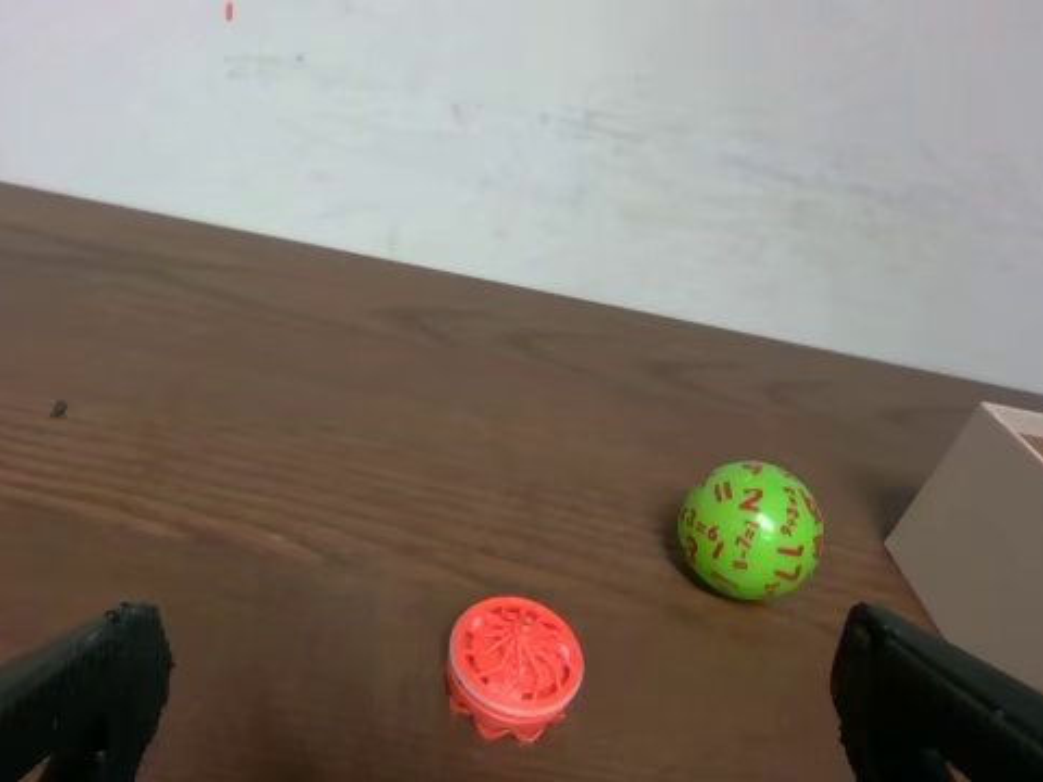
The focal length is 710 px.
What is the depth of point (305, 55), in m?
0.50
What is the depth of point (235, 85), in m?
0.52
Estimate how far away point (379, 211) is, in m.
0.57
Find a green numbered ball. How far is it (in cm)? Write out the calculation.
Pixel: (752, 518)
Edges: (704, 482), (802, 580)
Apparent size = sqrt((802 - 704)^2 + (580 - 482)^2) = 139 px
Physical size: about 6.1 cm
Distance = focal length * physical size / apparent size = 710 * 6.1 / 139 = 31.2 cm
